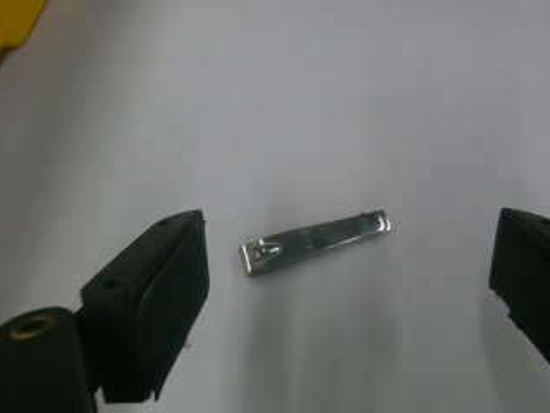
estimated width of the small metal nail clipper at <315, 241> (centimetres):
1
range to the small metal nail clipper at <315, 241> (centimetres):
14
